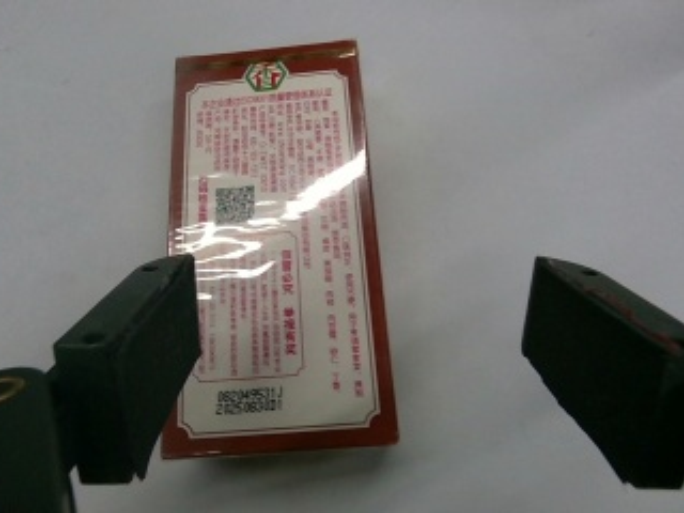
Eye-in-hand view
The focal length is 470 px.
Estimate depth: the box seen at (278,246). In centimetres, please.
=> 12.8cm.
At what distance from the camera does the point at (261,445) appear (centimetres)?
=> 11.3cm.
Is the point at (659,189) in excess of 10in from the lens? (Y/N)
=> N.
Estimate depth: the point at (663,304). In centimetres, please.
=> 14.6cm.
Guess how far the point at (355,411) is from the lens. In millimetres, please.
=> 115mm.
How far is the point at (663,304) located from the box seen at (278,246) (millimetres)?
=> 118mm.
